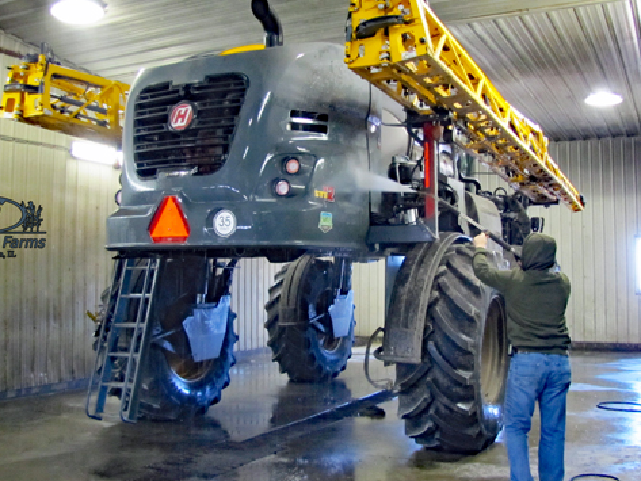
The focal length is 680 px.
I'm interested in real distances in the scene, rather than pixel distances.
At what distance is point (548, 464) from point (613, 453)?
1.72m

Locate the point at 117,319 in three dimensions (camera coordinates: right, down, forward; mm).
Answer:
(-1813, 700, 6124)

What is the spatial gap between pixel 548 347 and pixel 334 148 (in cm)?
222

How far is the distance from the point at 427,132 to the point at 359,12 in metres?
1.30

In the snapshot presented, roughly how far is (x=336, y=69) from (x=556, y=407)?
123 inches

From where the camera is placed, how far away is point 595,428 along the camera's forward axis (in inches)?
254

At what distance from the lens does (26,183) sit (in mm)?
8709

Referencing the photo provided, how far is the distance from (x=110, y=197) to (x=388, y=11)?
648cm

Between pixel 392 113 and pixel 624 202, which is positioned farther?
pixel 624 202

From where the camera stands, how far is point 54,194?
357 inches

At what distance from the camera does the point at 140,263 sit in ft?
20.7

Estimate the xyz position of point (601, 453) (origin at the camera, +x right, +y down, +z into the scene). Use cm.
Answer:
(231, 175, 557)

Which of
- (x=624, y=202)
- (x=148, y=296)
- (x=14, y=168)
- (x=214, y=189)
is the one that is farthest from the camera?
(x=624, y=202)

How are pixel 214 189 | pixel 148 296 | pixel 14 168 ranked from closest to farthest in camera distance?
pixel 214 189
pixel 148 296
pixel 14 168

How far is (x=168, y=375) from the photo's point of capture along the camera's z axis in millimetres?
6502

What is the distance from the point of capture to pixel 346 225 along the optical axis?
17.8 ft

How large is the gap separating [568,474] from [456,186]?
300 centimetres

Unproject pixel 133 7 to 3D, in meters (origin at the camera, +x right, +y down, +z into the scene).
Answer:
(-2.22, -2.77, 8.09)

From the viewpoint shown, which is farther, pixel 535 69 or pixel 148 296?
pixel 535 69

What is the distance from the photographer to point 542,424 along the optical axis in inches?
170

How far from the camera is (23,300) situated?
857 centimetres

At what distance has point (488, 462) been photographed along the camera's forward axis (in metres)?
5.24
